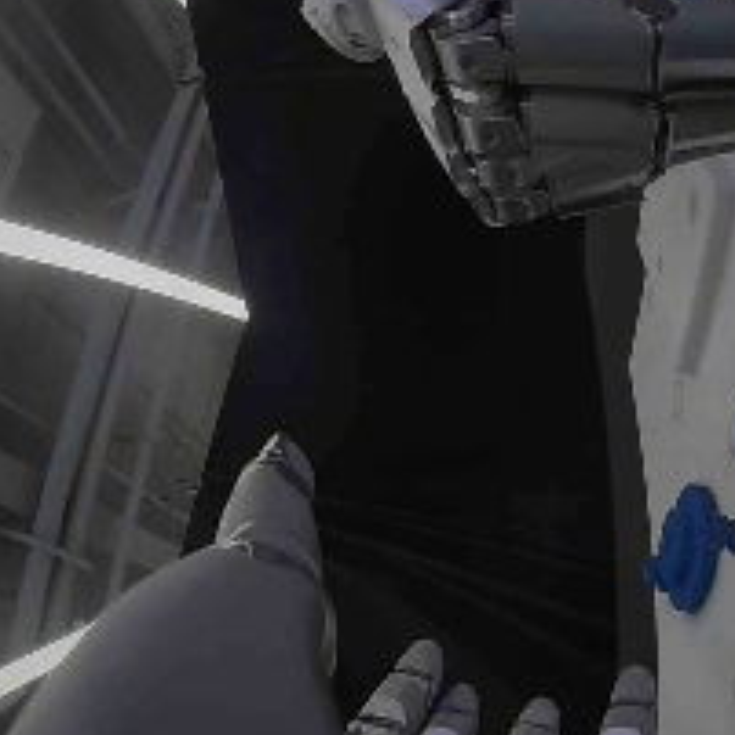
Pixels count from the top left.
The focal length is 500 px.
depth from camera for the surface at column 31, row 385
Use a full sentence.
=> The image puts the surface at column 31, row 385 at a depth of 210 centimeters.
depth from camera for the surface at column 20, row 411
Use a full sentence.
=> The image puts the surface at column 20, row 411 at a depth of 204 centimeters.
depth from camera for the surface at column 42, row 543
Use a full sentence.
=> The image puts the surface at column 42, row 543 at a depth of 190 centimeters.
